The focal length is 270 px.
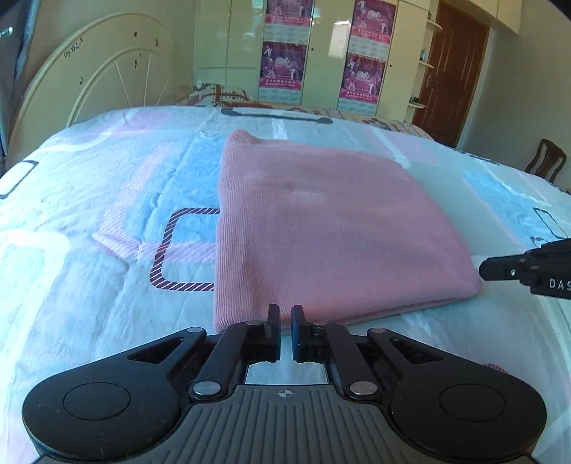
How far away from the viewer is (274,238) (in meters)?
0.203

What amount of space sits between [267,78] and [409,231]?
231.5 cm

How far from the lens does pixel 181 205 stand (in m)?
0.267

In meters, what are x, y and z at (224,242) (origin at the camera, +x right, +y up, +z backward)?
(-0.045, 0.005, -0.195)

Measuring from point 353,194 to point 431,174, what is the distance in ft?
0.834

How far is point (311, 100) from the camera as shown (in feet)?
7.139

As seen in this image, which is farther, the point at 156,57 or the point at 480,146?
the point at 480,146

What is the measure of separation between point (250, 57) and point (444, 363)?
248.3 centimetres

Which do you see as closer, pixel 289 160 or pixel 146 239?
pixel 146 239

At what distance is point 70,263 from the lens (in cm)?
18.6

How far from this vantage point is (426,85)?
2.420 meters

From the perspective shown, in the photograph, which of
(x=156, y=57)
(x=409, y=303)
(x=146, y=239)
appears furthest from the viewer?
(x=156, y=57)

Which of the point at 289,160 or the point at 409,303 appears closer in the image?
the point at 409,303

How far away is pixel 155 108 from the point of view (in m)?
0.505

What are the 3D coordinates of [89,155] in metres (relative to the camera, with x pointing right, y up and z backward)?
(-0.312, 0.148, -0.324)

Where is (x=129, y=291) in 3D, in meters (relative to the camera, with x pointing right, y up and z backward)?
(-0.121, -0.033, -0.182)

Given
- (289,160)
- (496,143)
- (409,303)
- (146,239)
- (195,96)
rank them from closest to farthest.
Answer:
(409,303), (146,239), (289,160), (195,96), (496,143)

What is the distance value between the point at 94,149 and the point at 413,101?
311.9 cm

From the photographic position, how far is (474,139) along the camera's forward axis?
268.9cm

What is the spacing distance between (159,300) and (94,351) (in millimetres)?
65

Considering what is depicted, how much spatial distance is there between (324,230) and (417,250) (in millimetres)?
93

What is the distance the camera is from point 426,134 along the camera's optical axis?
171.8 centimetres

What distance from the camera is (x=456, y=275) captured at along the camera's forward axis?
220mm
